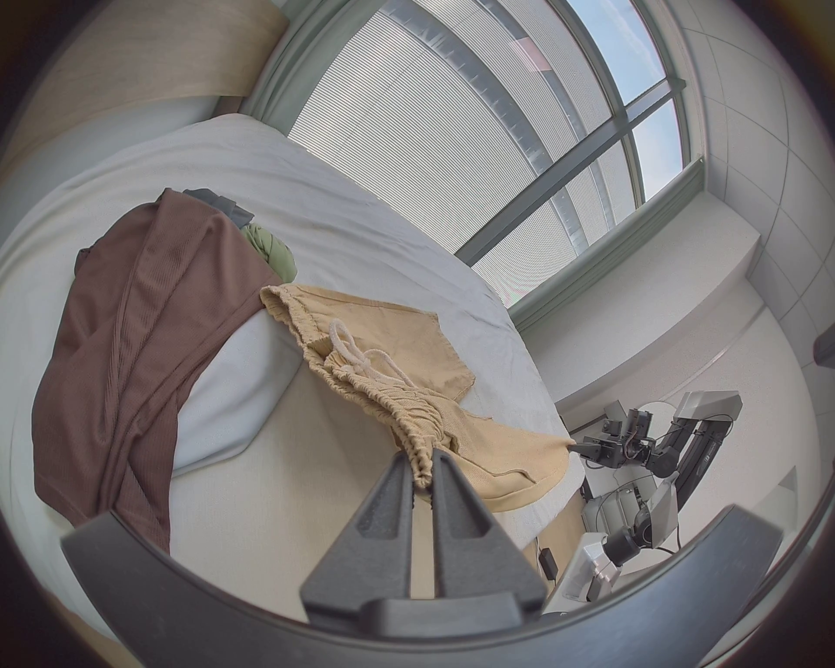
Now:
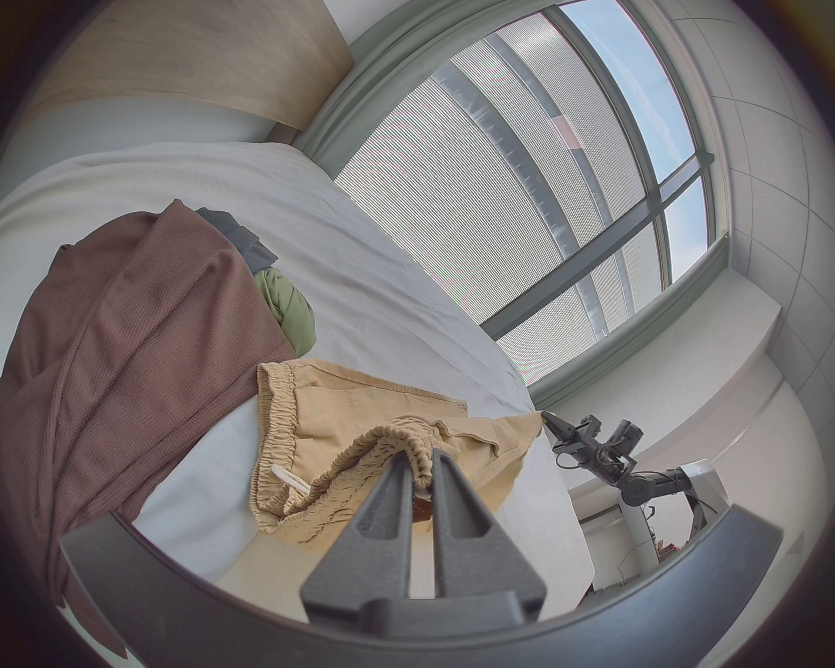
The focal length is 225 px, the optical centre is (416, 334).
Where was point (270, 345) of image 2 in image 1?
[264, 276]
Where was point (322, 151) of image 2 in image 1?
[271, 109]
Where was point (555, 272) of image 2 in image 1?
[527, 191]
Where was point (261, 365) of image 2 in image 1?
[264, 288]
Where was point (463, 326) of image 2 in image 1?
[434, 254]
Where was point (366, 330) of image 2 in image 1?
[340, 260]
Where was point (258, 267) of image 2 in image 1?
[242, 224]
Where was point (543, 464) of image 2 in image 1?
[523, 372]
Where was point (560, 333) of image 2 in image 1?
[538, 251]
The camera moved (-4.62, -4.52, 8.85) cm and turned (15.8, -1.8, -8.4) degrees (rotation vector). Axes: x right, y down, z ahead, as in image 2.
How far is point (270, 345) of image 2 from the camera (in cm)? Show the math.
Match in image 1: (264, 276)
Lens distortion: too large to triangulate
Depth ≈ 21.7 cm
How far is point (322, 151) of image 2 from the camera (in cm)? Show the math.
Match in image 1: (271, 109)
Lens distortion: too large to triangulate
Depth ≈ 80.1 cm
